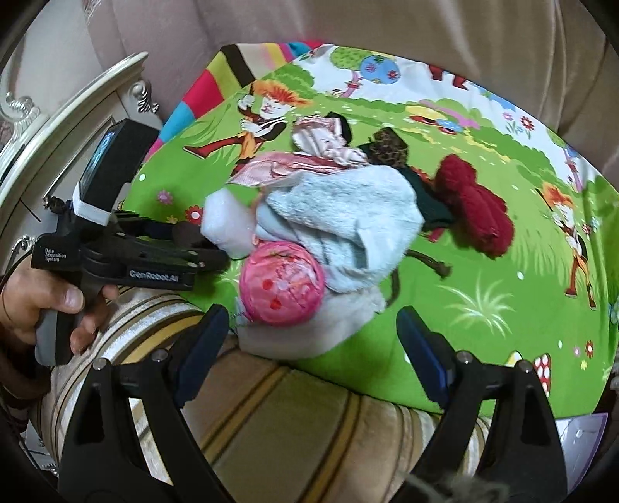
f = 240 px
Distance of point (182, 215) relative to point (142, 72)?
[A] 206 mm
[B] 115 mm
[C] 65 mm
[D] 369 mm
[D]
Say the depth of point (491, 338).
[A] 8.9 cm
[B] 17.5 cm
[B]
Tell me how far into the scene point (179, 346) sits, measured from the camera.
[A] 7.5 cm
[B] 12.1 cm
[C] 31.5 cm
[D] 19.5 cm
[A]
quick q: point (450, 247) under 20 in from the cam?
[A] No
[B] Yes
[B]
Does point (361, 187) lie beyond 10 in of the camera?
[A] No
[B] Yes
[A]
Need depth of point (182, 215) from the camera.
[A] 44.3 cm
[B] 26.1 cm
[B]
